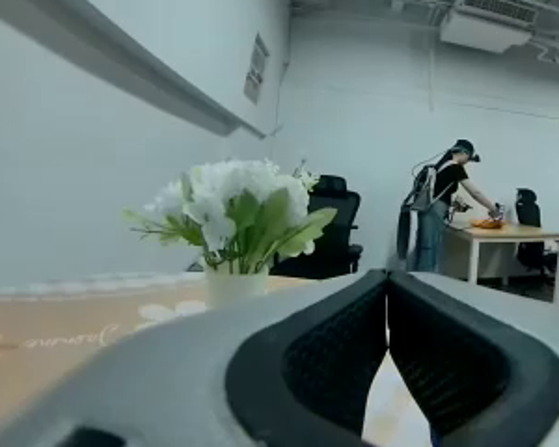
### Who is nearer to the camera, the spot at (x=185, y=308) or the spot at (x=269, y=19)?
The spot at (x=185, y=308)

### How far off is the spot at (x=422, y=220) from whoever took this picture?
2.19 m

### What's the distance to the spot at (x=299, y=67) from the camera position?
2.78 m

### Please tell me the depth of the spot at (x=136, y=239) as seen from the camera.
1.52 m

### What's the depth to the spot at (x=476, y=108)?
2.41 m

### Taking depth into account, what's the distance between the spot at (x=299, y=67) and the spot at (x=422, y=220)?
2.07 m

